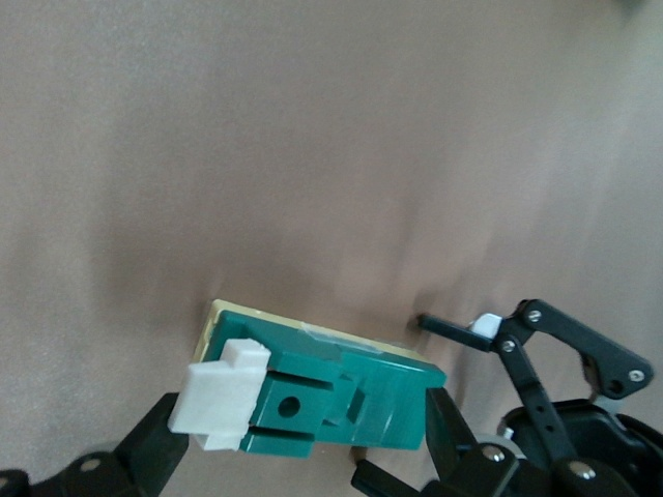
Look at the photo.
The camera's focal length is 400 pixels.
**the depth at the switch at (x=342, y=399)? Use a full sentence.**
Looking through the camera, the switch at (x=342, y=399) is about 18.0cm away.

**Tell me the distance from the viewpoint to the white toggle at (x=220, y=395). Use a full sentence.**
From where the picture was taken, the white toggle at (x=220, y=395) is about 14.0cm away.

**Who's farther from the camera here, point (x=607, y=479) or point (x=618, y=279)? Use a full sentence.**
Out of point (x=607, y=479) and point (x=618, y=279), the one further from the camera is point (x=618, y=279).

**Which is the far one, point (x=508, y=97) or point (x=179, y=371)? Use a full sentence.**
In this photo, of point (x=508, y=97) and point (x=179, y=371), the more distant one is point (x=508, y=97).

